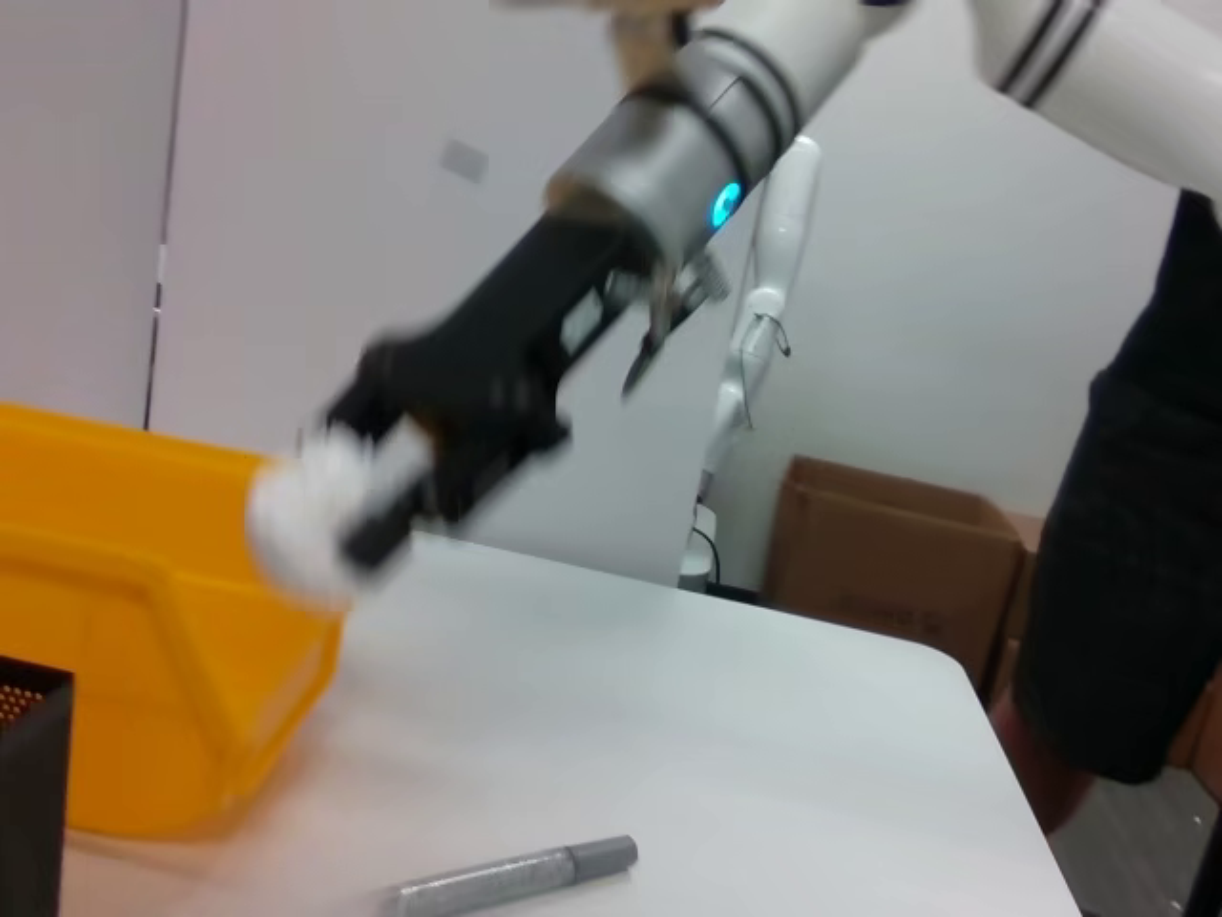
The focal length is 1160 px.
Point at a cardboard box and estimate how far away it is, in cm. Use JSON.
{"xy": [875, 553], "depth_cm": 245.4}
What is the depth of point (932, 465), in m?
2.739
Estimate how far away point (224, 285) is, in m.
0.798
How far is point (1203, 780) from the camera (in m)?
2.592
